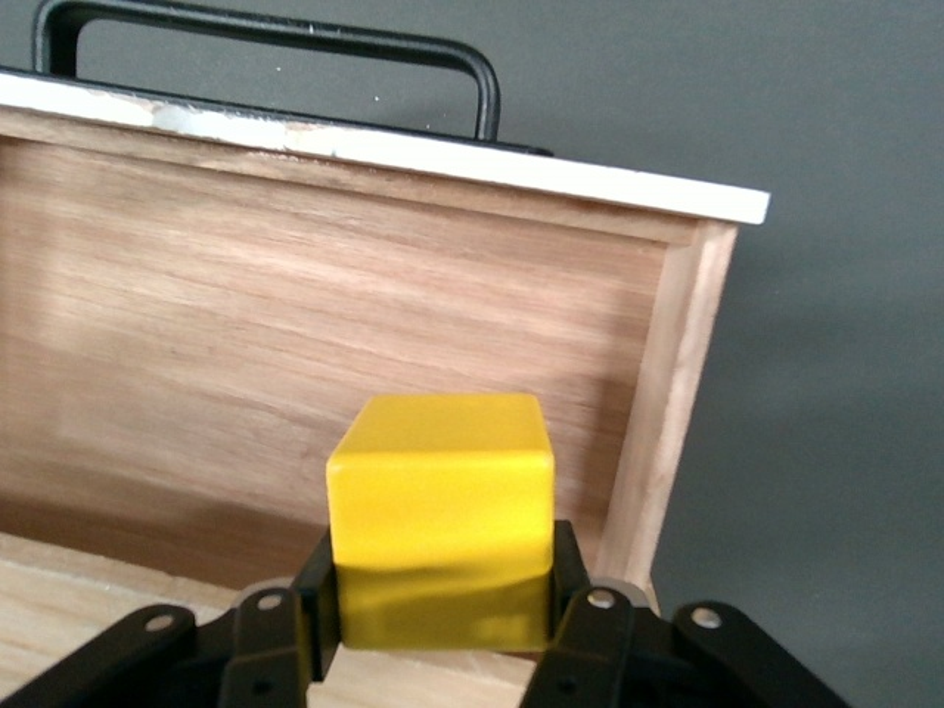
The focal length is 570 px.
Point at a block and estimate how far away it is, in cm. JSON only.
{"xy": [440, 480], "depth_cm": 12.5}
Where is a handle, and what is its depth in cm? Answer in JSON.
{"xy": [391, 44], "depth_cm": 18.8}
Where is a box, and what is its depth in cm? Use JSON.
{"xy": [221, 276], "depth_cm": 24.4}
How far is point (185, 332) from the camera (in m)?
0.25
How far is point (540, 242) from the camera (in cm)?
22.9
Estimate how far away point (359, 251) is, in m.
0.24
